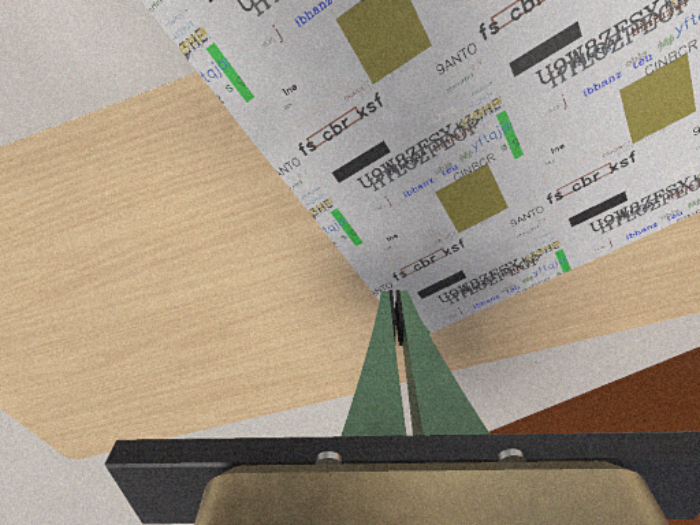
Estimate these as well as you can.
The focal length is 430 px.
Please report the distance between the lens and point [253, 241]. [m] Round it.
0.25

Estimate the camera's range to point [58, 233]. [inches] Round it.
9

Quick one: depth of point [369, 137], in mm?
214

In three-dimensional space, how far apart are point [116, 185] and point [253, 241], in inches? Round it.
3

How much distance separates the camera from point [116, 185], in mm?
225

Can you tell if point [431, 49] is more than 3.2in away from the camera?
Yes

